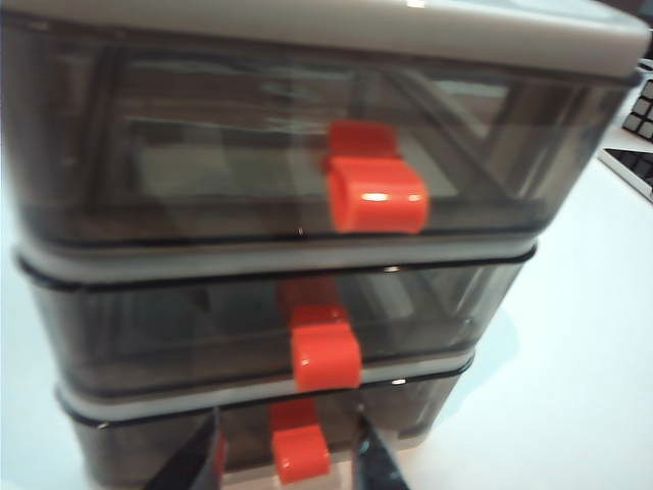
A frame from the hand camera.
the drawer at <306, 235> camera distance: 107 mm
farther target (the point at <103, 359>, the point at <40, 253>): the point at <103, 359>
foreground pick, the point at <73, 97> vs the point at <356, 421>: the point at <73, 97>
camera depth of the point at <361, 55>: 84 mm
